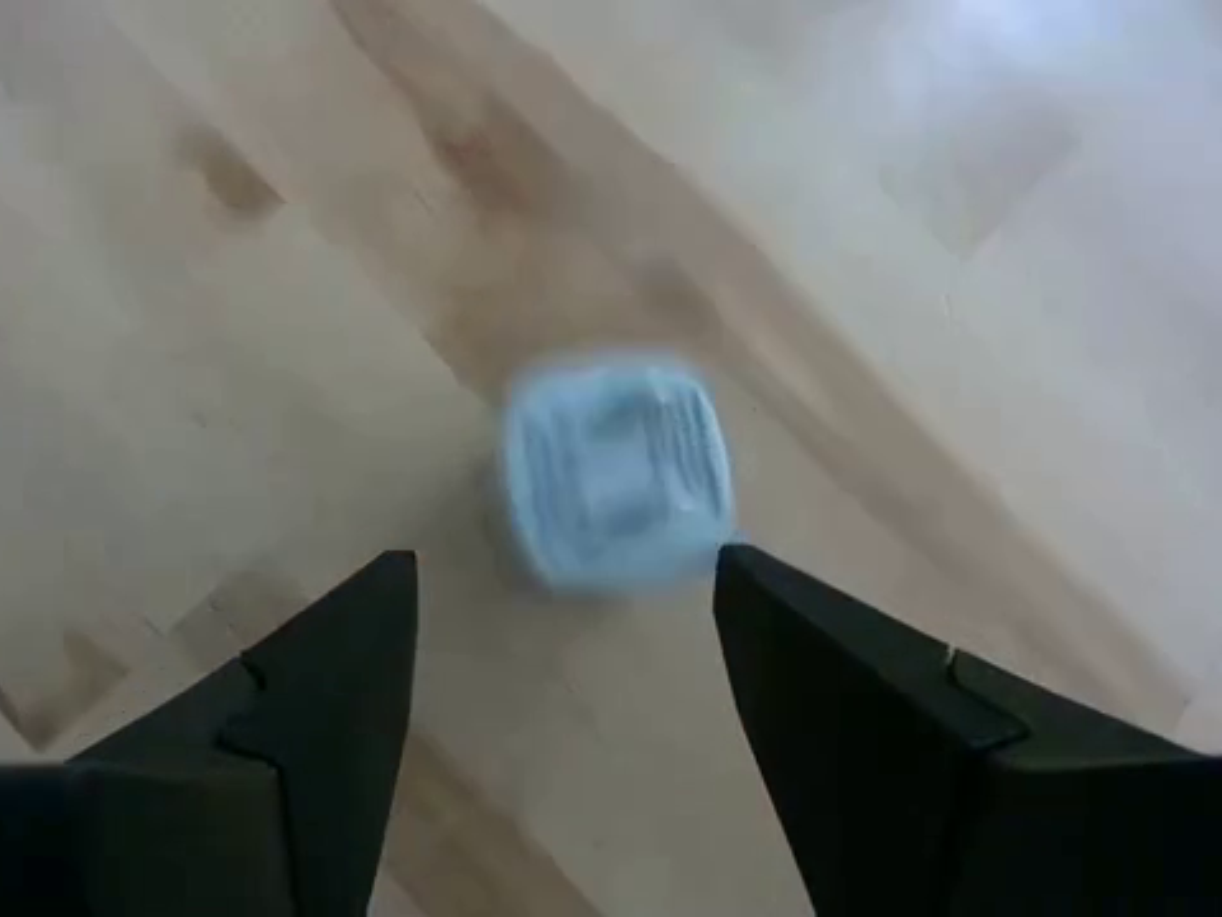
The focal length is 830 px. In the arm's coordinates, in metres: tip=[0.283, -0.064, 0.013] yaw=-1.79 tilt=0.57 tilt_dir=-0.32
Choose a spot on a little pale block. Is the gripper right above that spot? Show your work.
Little pale block: at (617, 477)
Going straight down, the gripper lands at: (556, 605)
Error right in the image ≈ 0.006 m
Error up in the image ≈ 0.017 m
Image right, in the arm's axes = (cos(yaw), sin(yaw)) = (cos(-1.79), sin(-1.79)) = (-0.217, -0.976)
Image up, in the arm's axes = (-sin(yaw), cos(yaw)) = (0.976, -0.217)
Move = error right × image right + error up × image up = 0.006 × (-0.217, -0.976) + 0.017 × (0.976, -0.217) = (0.015, -0.010) m
Goal = tip + move = (0.283, -0.064) + (0.015, -0.010) = (0.298, -0.074) m
Length of the move = √(0.015² + (-0.010)²) = 0.018 m
Lined up (within 0.02 m)? 0.018 < 0.02, so yes
